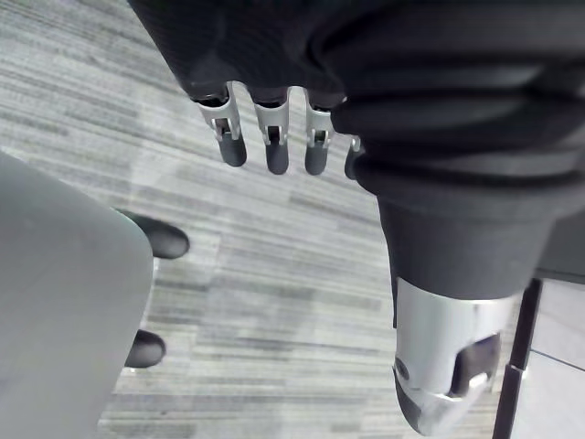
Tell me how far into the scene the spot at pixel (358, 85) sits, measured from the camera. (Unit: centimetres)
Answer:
I'd say 6.1 cm.
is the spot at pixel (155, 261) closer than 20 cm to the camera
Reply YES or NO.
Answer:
NO
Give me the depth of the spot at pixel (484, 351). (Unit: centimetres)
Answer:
Its depth is about 8.0 cm.
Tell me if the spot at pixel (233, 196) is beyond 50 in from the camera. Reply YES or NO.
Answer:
NO
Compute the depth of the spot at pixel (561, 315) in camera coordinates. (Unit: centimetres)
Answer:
I'd say 86.6 cm.
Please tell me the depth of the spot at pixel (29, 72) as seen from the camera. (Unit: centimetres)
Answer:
47.3 cm or so.
